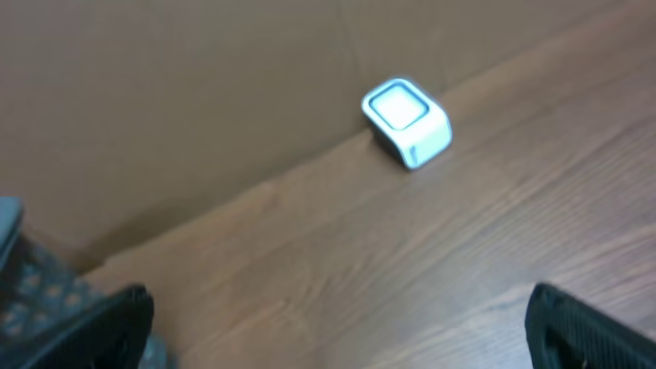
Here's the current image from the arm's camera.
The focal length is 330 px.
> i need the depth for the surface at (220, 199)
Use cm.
66.7 centimetres
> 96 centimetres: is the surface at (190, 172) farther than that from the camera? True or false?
false
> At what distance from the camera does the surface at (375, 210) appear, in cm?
49.7 centimetres
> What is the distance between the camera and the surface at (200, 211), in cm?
67.4 centimetres
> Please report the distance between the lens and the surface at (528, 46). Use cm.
61.9 centimetres
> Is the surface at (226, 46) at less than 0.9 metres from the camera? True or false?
true
